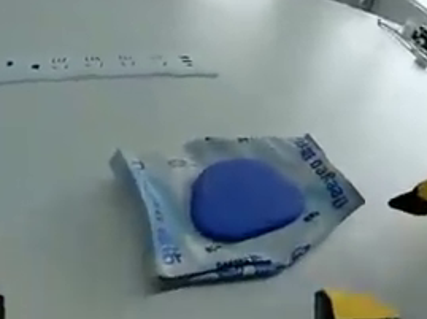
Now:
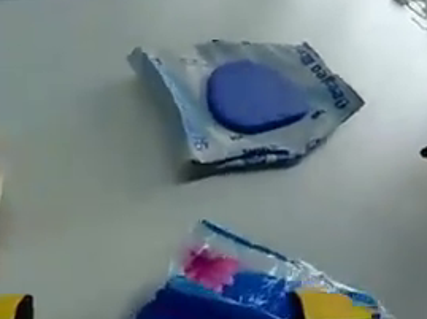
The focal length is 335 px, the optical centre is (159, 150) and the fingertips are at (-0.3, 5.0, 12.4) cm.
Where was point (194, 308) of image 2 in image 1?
out of view
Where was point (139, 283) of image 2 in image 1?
out of view
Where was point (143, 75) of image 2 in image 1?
[124, 180]
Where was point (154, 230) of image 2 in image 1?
out of view
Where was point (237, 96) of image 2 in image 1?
[222, 200]
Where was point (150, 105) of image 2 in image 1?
[131, 211]
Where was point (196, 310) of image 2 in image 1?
out of view
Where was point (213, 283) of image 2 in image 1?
out of view
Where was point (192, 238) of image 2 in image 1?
out of view
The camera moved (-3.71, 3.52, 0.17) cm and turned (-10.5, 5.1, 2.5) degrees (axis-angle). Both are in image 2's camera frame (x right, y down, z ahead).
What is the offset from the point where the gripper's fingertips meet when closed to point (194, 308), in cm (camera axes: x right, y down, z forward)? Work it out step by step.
In image 1: out of view, so can't triangulate
Depth by eye ≈ 13.0 cm
Right of the camera ≈ 1.5 cm
Down from the camera ≈ 6.7 cm
From the fingertips = (right, down, depth) - fingertips = (1.5, 6.7, 13.0) - (-0.3, 5.0, 12.4) = (1.8, 1.7, 0.6) cm
Between the fingers? maybe
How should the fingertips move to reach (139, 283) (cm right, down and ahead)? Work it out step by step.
In image 1: out of view, so can't triangulate
Depth by eye ≈ 17.4 cm
Right of the camera ≈ -1.0 cm
Down from the camera ≈ 7.3 cm
From the fingertips = (right, down, depth) - fingertips = (-1.0, 7.3, 17.4) - (-0.3, 5.0, 12.4) = (-0.7, 2.3, 5.0) cm
Between the fingers? no
